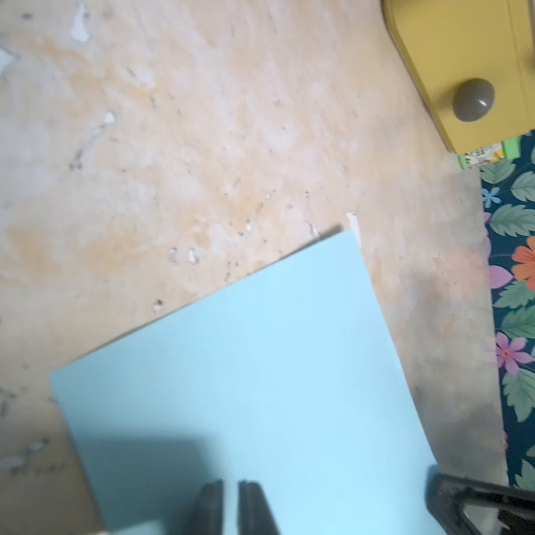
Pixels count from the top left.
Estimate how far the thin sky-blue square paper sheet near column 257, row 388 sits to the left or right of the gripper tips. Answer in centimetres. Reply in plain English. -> Taken left-right from the claw, the thin sky-blue square paper sheet near column 257, row 388 is located 0.7 centimeters to the right.
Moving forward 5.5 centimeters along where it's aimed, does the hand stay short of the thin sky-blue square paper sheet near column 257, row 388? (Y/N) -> N
